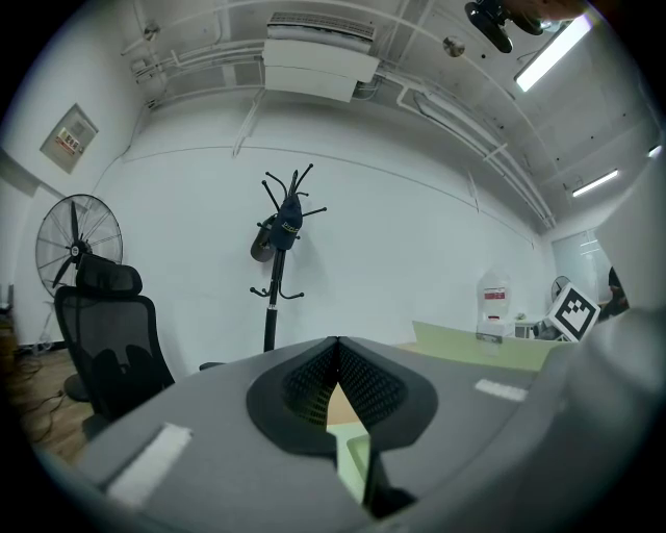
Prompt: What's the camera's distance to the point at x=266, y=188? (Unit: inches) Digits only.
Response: 24.8

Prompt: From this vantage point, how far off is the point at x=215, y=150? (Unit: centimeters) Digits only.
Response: 91.6

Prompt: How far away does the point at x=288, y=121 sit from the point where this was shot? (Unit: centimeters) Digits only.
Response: 112.8

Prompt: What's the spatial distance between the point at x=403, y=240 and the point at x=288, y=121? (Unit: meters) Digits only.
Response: 1.486

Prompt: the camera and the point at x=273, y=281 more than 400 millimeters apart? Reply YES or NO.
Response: YES

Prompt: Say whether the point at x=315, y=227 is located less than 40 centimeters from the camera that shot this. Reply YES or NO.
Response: NO

